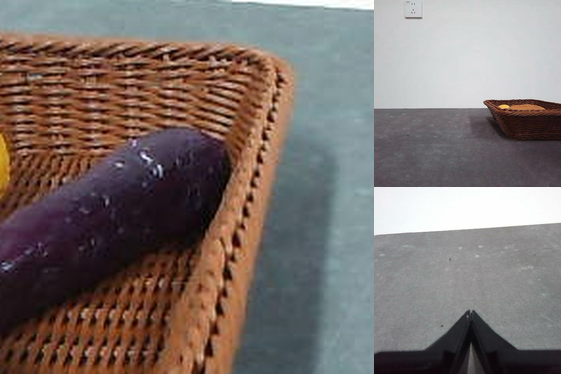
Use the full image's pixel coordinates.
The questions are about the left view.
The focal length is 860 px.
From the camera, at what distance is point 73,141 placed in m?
0.468

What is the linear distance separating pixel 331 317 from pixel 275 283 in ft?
0.112

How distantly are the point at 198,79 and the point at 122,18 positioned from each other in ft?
0.919

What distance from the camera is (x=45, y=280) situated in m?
0.330

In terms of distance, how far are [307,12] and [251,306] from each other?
0.415 m

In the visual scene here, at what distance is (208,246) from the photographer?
0.298 m

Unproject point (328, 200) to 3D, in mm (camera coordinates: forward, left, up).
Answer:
(443, -72, -6)

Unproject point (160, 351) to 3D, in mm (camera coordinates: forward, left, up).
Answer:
(322, 10, -61)

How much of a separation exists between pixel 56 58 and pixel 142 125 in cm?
5.1

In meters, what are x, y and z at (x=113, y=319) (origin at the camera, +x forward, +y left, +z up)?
(0.341, 0.028, -0.051)

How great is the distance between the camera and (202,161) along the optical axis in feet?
1.261

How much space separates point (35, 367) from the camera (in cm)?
32.0

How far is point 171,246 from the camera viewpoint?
385 millimetres

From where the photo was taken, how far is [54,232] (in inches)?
13.27

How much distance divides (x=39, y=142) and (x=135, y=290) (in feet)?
0.457

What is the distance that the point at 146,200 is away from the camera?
0.359 meters

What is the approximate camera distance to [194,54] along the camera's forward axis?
448 millimetres
